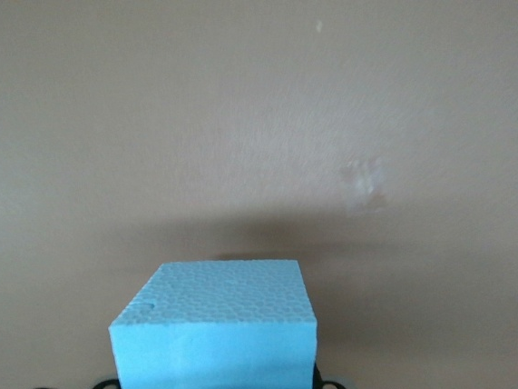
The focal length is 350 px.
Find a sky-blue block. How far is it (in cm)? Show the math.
Pixel: (216, 331)
Opposite edges: (110, 331), (316, 331)
Apparent span = 316 - 110 = 206 px
Real span ~ 6.0 cm
Distance = focal length * real span / apparent span = 350 * 6.0 / 206 = 10.2 cm
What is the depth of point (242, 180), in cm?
20.1
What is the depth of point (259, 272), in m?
0.139
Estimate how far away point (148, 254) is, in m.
0.213
